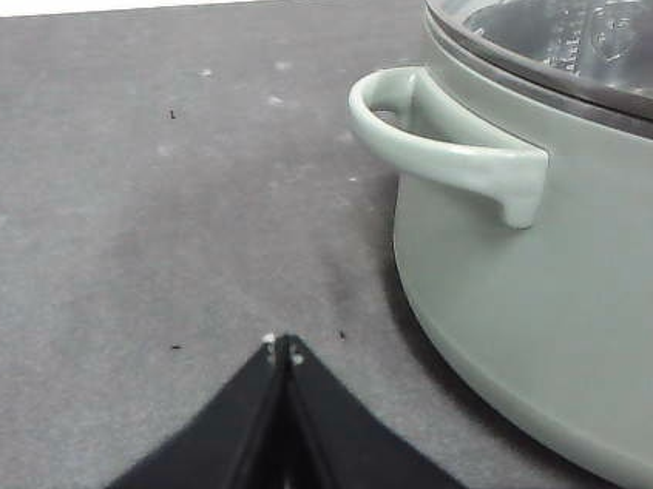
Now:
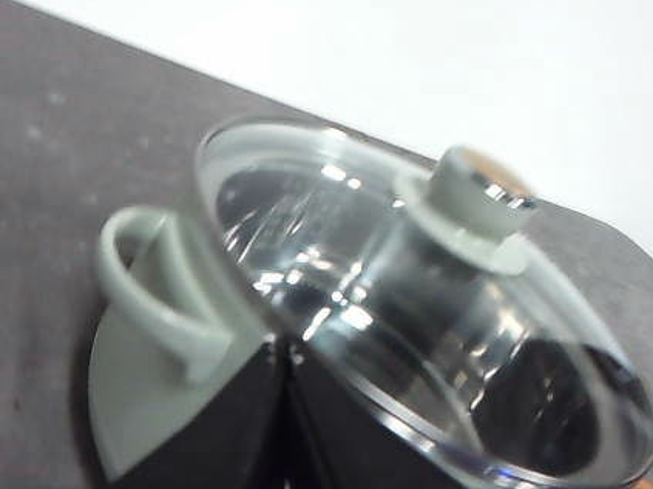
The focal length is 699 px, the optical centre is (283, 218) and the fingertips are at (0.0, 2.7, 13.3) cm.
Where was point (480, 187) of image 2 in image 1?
out of view
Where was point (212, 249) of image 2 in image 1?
[480, 64]
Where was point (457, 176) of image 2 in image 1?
out of view
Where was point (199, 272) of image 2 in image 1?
[476, 99]
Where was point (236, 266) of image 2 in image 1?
[520, 64]
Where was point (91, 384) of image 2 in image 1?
[407, 290]
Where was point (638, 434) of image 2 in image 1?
out of view
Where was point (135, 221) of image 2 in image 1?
[382, 83]
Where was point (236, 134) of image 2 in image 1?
out of view
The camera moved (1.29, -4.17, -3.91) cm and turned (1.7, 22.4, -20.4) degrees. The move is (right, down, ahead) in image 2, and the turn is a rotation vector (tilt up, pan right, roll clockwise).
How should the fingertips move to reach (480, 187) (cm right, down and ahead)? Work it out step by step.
In image 1: out of view, so can't triangulate
Estimated depth ≈ 28.8 cm
Right of the camera = (x - centre x) * depth / focal length = (480 - 283) * 28.8 / 699 = 8.1 cm
Down from the camera = (y - centre y) * depth / focal length = (187 - 218) * 28.8 / 699 = -1.3 cm
From the fingertips = (right, down, depth) - fingertips = (8.1, -1.3, 28.8) - (0.0, 2.7, 13.3) = (8.1, -4.0, 15.5) cm
Would closing now pinch that exact spot? no
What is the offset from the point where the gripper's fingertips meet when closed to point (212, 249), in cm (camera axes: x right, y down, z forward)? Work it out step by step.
In image 1: (480, 64)
Lens distortion: small
Corrected for the turn = (480, 64) rotated by (-1.7, -22.4, 20.4) degrees = (242, 119)
Shift in y = 119 - 249 = -130 px
Pixels from centre = 119 - 218 = -99 px
Depth = (focal length * move down - pixels from centre * move ahead) / shift = (699 * (-4.17) - (-99) * (-3.91)) / (-130) = (-2914.83 - 387.09) / (-130) = -3301.92 / (-130) = 25.4 cm
Right of the camera = (x - centre x) * depth / focal length = (212 - 283) * 25.4 / 699 = -2.6 cm
Down from the camera = (y - centre y) * depth / focal length = (249 - 218) * 25.4 / 699 = 1.1 cm
From the fingertips = (right, down, depth) - fingertips = (-2.6, 1.1, 25.4) - (0.0, 2.7, 13.3) = (-2.6, -1.6, 12.1) cm
Would closing now pinch that exact spot? no
